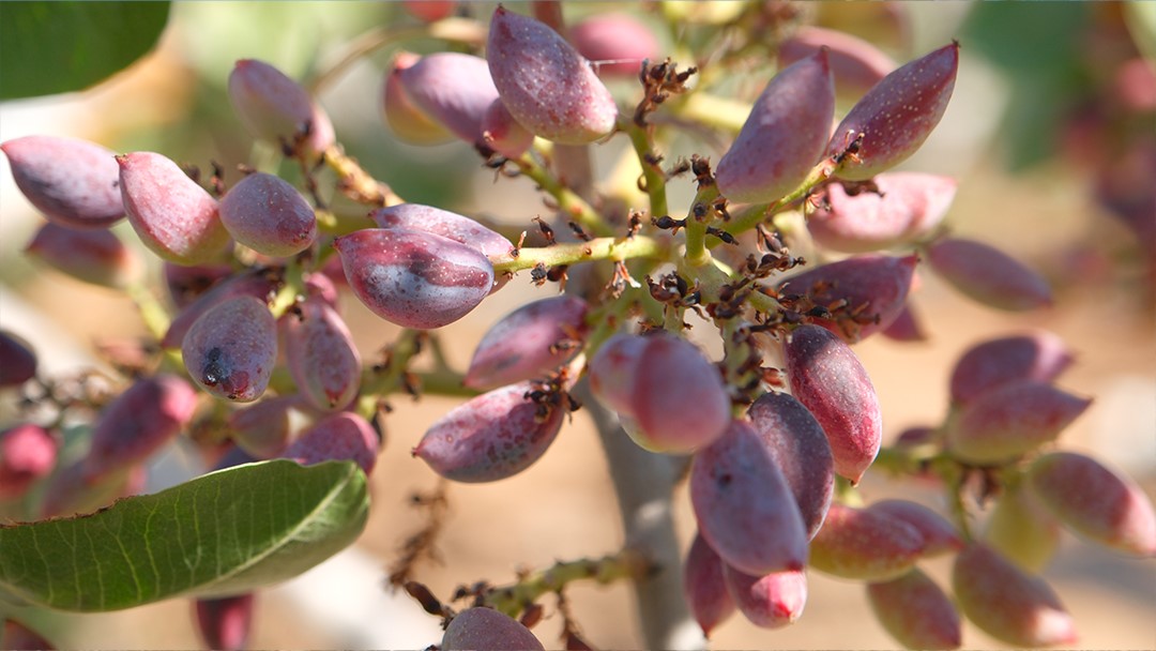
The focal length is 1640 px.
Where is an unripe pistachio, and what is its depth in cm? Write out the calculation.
Position in the image: (414, 275)
Edge pixels: (341, 259), (489, 291)
Size in pixels = sqrt((489 - 341)^2 + (291 - 259)^2) = 151 px
Actual size ≈ 2.2 cm
Distance = focal length * actual size / size in pixels = 1640 * 2.2 / 151 = 23.9 cm
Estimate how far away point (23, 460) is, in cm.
32.0
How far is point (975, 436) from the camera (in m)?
0.308
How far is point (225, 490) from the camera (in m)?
0.269
